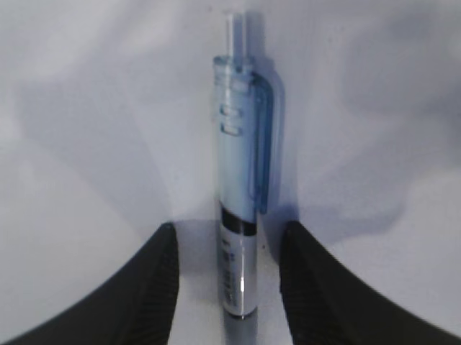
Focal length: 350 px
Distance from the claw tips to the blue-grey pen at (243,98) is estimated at 5 cm.
